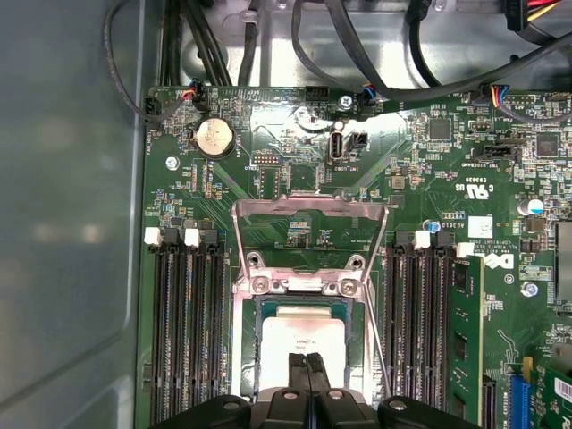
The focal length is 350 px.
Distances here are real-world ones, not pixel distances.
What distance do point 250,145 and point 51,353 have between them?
130 millimetres

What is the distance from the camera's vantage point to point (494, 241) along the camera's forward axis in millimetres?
189

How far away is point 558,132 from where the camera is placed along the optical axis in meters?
0.190

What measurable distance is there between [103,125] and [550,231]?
0.233 metres

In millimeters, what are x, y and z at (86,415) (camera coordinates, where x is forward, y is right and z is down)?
(153, -88, 86)

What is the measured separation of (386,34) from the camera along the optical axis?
0.209 meters

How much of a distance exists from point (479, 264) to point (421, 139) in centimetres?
7.4

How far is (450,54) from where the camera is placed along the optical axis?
0.207m

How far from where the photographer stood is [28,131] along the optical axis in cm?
11.3

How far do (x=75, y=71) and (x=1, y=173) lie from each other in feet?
0.183

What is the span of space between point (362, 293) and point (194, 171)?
0.370 feet

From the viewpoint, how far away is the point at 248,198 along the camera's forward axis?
0.194 metres

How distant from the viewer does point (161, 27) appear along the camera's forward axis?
0.213 m

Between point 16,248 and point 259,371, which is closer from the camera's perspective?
point 16,248

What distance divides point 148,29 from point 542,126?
0.741 feet

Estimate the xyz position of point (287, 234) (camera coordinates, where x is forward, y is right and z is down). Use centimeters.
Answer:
(19.3, 0.1, 0.9)

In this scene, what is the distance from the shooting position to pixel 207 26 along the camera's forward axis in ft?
0.688

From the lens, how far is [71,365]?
14.0 cm

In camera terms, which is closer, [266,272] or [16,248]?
[16,248]

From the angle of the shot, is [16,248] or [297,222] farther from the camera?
[297,222]

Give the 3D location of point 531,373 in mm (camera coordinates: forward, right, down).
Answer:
(175, 123, 77)
